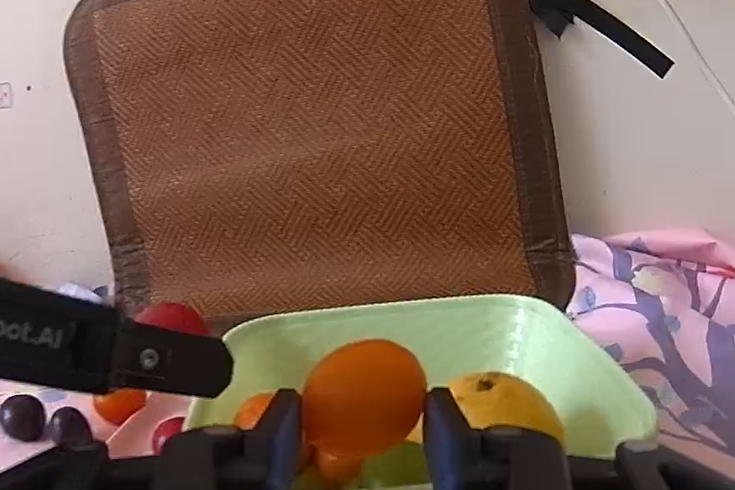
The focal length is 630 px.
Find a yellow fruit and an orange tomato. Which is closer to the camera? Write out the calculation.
Yellow fruit: pixel (488, 400), depth ≈ 21.4 cm
Orange tomato: pixel (366, 392), depth ≈ 13.6 cm
Compare the depths: 13.6 < 21.4
Answer: orange tomato
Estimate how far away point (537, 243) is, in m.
0.477
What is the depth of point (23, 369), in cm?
10.3
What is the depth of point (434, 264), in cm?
49.0
